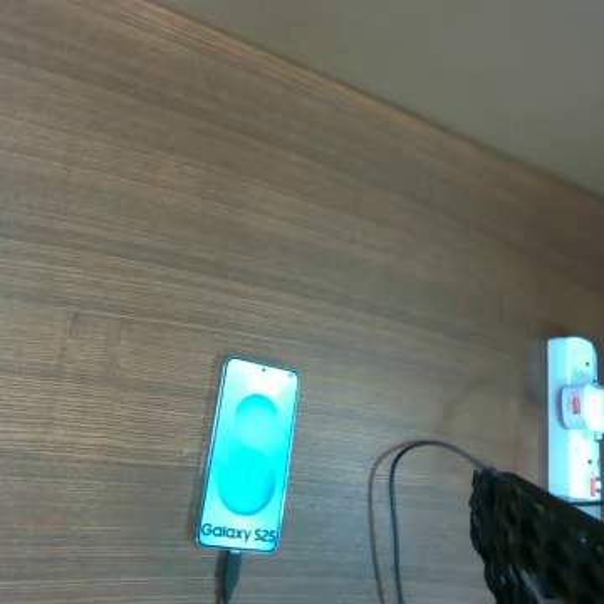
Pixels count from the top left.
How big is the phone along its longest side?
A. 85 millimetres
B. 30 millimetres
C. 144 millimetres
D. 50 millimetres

C. 144 millimetres

